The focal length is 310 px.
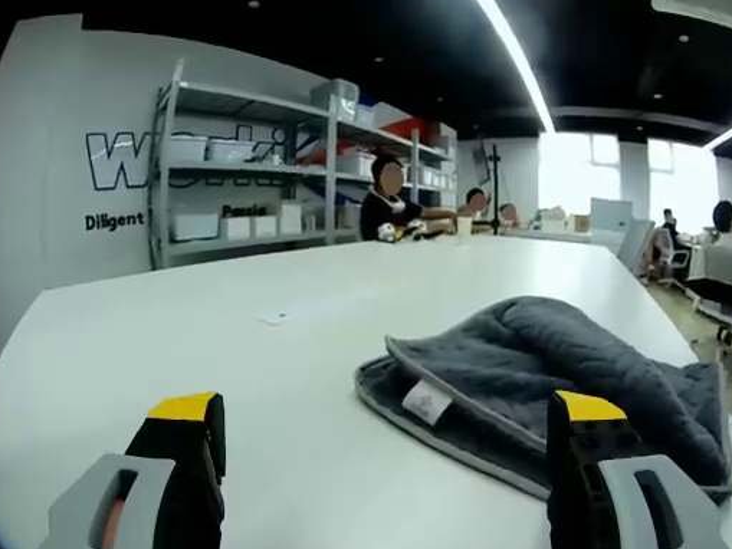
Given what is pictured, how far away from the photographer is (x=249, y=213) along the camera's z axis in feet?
8.898

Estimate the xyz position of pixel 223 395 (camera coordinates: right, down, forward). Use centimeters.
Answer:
(-12.8, 10.9, 23.7)

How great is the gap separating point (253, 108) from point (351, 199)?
1.742 metres

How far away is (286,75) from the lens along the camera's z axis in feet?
8.964

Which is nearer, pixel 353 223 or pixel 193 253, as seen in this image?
pixel 193 253

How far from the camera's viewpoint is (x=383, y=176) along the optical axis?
2.170 meters

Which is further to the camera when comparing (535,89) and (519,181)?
(519,181)

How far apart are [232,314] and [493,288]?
0.513 meters

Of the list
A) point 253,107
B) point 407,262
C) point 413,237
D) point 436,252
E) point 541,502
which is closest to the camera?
point 541,502

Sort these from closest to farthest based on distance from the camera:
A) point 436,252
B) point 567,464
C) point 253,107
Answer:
point 567,464
point 436,252
point 253,107

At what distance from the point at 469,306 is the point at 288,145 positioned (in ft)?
9.636

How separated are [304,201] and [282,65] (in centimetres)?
158.3

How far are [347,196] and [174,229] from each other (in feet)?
7.051

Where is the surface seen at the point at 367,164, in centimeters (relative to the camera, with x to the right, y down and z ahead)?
(0.7, -114.5, 304.4)

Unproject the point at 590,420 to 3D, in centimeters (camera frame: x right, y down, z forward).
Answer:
(7.2, 4.9, 7.1)

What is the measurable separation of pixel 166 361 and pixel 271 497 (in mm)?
224

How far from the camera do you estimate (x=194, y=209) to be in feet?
7.441

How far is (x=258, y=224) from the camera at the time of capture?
2.435 metres

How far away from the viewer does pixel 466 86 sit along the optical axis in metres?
3.650

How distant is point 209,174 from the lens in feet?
7.527

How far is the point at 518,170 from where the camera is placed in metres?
5.356

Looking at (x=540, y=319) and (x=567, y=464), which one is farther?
(x=540, y=319)

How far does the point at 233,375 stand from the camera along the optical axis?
0.897 feet
